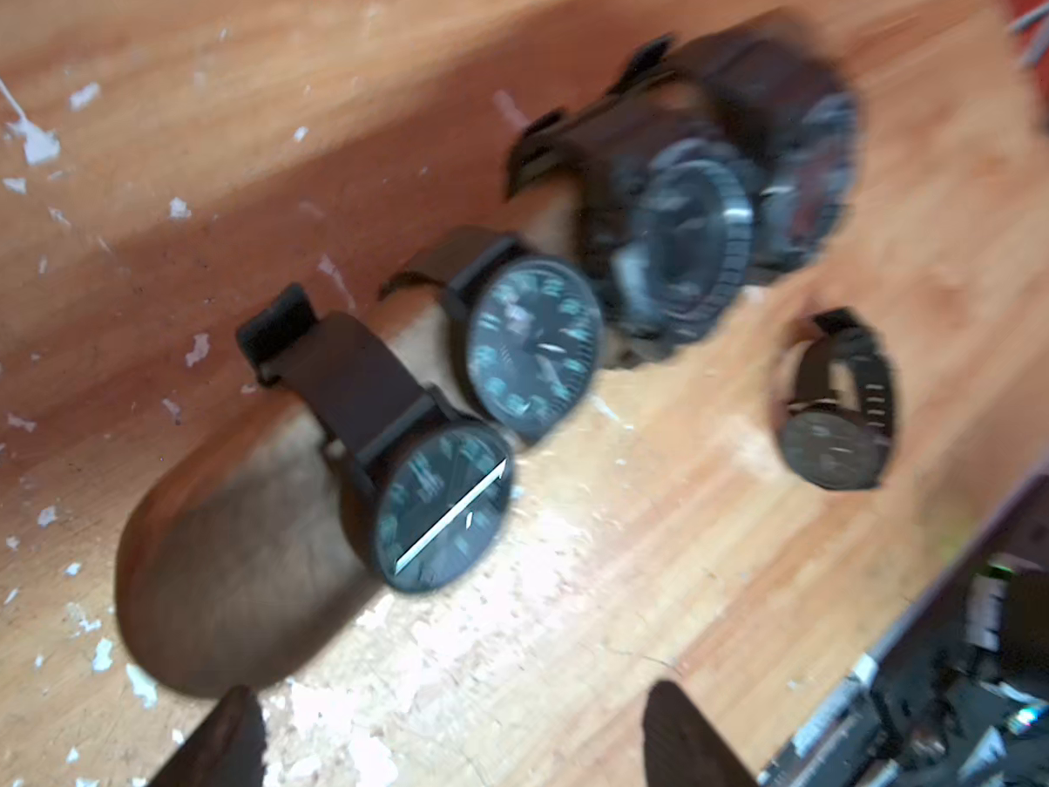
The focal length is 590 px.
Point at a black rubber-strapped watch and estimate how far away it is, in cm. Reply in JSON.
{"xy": [429, 461], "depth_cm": 12.4}
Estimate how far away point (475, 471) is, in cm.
13.2
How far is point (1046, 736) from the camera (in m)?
0.330
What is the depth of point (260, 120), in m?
0.210
